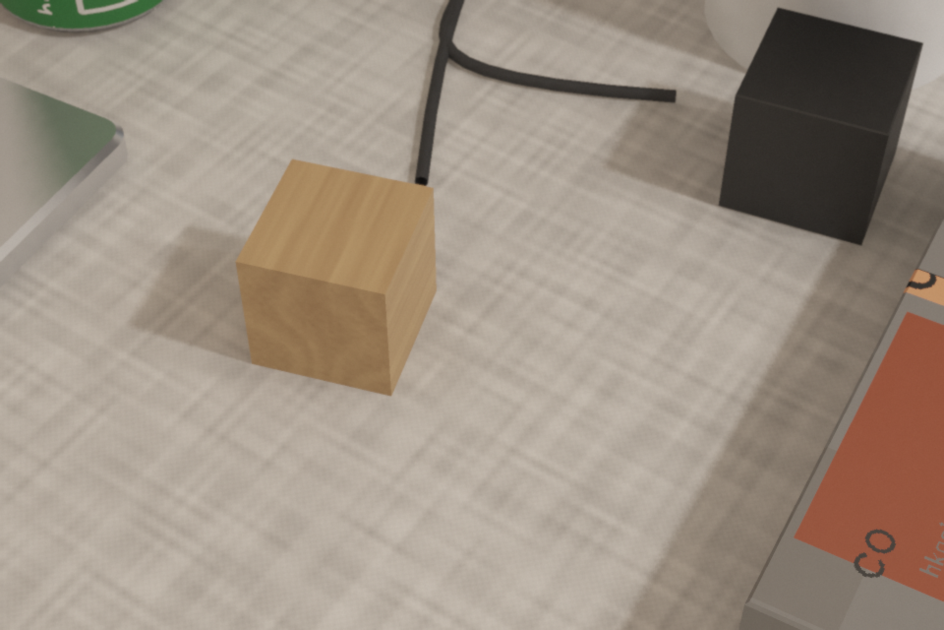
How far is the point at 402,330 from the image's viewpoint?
437 millimetres

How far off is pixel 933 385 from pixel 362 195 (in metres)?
0.155

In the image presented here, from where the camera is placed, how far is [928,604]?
35.6cm

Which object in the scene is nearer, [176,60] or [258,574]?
[258,574]

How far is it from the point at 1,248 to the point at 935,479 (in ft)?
0.859

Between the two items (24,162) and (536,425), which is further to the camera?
(24,162)

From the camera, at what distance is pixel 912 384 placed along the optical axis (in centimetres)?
39.8

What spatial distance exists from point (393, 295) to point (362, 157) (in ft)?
0.318

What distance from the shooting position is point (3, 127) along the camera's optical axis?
0.496 metres

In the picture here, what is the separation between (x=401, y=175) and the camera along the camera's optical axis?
499mm

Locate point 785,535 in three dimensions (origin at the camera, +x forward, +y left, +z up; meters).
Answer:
(0.368, -0.071, -0.050)

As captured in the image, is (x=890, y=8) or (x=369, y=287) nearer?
(x=369, y=287)

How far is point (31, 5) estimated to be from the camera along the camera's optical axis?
21.10 inches

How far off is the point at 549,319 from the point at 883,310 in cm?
9.5

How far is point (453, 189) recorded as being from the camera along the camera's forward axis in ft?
1.623

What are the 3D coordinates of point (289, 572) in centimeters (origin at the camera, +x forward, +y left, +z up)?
(40.3, 4.5, -6.4)

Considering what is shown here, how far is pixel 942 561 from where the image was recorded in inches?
14.30
